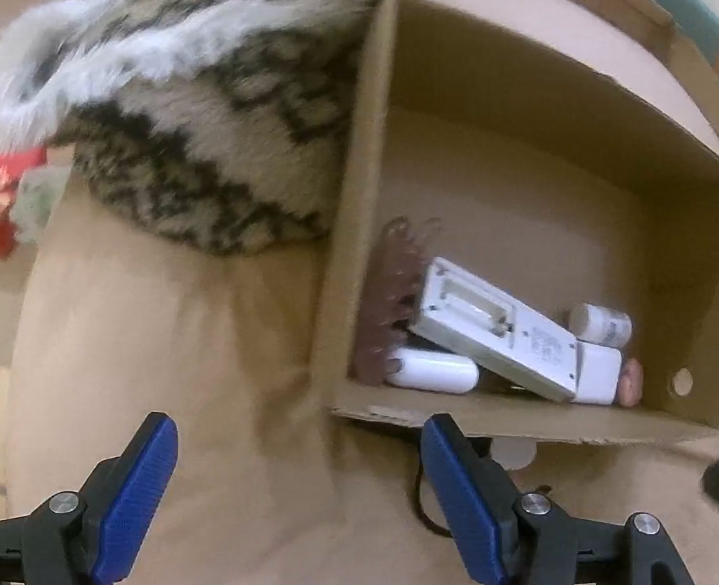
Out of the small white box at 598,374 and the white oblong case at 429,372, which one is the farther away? the small white box
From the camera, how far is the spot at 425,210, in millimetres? 260 mm
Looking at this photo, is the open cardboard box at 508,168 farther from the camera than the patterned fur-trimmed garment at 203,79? yes
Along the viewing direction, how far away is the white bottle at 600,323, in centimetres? 25.6 cm
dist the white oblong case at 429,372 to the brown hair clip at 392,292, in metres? 0.047 m
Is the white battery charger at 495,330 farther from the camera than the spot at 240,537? yes
